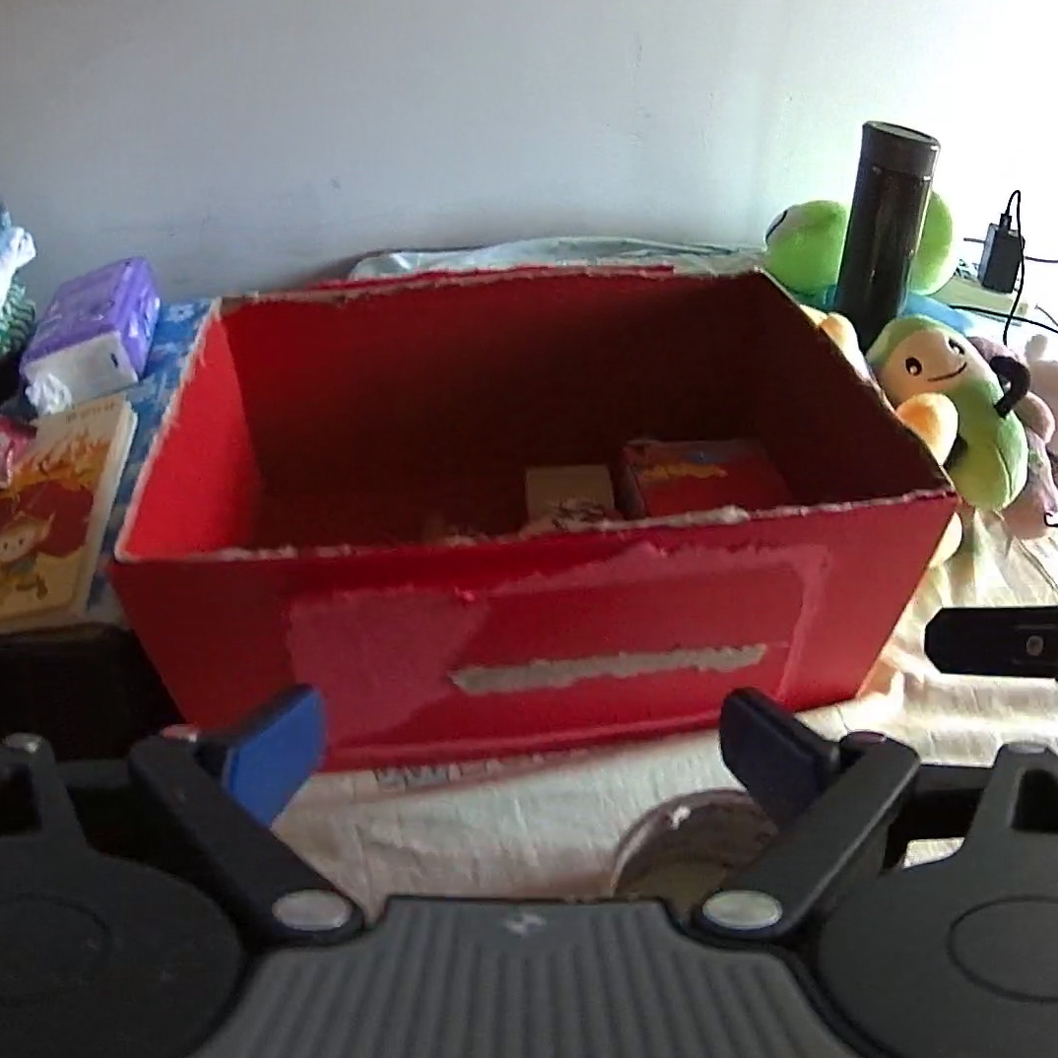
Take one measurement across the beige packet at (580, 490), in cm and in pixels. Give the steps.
Actual size ≈ 4.5 cm
Edge pixels: (525, 497), (612, 487)
Apparent size = √((612 − 525)² + (497 − 487)²) = 88 px
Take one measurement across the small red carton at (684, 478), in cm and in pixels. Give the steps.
Actual size ≈ 9.0 cm
Edge pixels: (615, 479), (783, 477)
Apparent size = √((783 − 615)² + (479 − 477)²) = 168 px
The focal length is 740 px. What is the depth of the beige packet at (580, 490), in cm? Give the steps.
Distance from the camera = focal length × actual size / apparent size = 740 × 4.5 / 88 = 37.8 cm
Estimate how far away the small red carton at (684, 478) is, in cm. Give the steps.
Distance from the camera = focal length × actual size / apparent size = 740 × 9.0 / 168 = 39.6 cm
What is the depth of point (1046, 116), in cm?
62.0
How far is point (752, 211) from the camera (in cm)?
72.0
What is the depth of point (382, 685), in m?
0.250
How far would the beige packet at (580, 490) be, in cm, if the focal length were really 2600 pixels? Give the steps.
Distance from the camera = focal length × actual size / apparent size = 2600 × 4.5 / 88 = 133.0 cm
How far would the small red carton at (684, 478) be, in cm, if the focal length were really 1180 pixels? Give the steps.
Distance from the camera = focal length × actual size / apparent size = 1180 × 9.0 / 168 = 63.2 cm
